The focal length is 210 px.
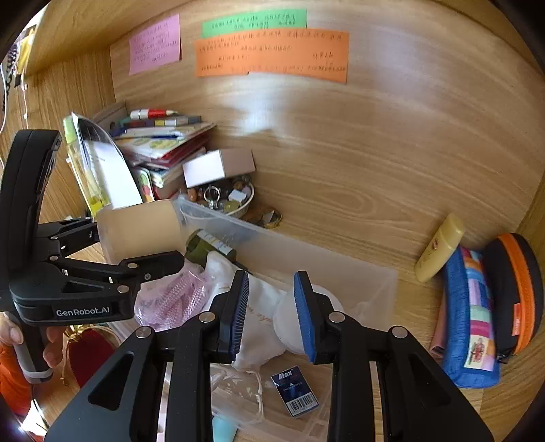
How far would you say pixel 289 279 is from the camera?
0.23 m

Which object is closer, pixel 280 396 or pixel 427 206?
pixel 280 396

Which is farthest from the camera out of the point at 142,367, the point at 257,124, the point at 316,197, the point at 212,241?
the point at 316,197

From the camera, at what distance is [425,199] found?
0.21 m

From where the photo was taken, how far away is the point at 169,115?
0.27m

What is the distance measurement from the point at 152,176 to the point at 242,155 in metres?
0.12

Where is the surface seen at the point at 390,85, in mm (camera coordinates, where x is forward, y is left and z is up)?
(158, -128, 148)

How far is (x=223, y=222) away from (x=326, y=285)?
0.419 ft

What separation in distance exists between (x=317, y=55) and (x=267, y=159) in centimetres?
15.9

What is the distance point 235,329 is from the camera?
2.91 inches

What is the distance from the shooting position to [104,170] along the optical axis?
0.882 feet

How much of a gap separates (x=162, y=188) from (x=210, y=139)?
108 mm

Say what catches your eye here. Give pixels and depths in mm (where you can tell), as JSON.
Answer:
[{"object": "small blue Max box", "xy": [295, 391], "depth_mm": 141}, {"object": "white cloth pouch", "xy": [262, 323], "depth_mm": 172}, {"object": "striped blue pouch", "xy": [473, 316]}, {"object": "yellow tube", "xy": [439, 248], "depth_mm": 194}, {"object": "bin", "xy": [368, 282], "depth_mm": 180}, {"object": "red pouch", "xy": [89, 354]}]

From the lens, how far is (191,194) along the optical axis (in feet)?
0.86

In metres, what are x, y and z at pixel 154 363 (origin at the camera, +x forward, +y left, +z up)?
(0.057, 0.043, -0.051)

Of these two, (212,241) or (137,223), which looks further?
(212,241)

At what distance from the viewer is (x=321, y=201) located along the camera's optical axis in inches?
11.32

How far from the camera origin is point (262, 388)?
0.486ft
